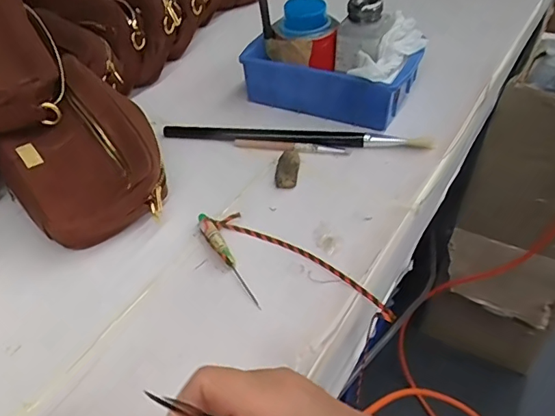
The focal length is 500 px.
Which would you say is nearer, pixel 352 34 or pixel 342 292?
pixel 342 292

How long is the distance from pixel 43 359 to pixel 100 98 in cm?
25.1

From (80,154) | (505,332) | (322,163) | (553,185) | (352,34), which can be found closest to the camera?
(80,154)

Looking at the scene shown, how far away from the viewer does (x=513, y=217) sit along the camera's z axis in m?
0.934

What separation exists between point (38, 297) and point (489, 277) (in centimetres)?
80.5

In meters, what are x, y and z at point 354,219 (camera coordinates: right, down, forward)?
(0.072, 0.011, 0.476)

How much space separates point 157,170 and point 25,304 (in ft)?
0.528

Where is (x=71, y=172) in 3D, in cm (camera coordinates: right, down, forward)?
(-19.2, -3.3, 46.4)

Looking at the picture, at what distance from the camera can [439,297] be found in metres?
1.044

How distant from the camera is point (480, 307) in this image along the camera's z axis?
102.5 cm

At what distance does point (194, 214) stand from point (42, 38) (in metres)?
0.246

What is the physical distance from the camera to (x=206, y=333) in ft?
1.298

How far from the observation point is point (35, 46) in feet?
1.631

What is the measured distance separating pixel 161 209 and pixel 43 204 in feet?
0.343

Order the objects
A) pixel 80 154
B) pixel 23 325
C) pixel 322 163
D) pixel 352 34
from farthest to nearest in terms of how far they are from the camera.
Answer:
1. pixel 352 34
2. pixel 322 163
3. pixel 80 154
4. pixel 23 325

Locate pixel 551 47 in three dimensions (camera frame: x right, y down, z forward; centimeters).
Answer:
(51.3, -30.1, 95.2)

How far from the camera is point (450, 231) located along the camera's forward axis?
1.002 meters

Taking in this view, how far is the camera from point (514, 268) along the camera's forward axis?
3.024ft

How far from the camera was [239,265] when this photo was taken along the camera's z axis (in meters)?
0.434

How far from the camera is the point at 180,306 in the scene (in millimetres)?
416

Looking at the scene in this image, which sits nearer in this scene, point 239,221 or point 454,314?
point 239,221

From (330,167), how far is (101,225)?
240 mm

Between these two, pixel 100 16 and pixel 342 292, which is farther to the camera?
pixel 100 16
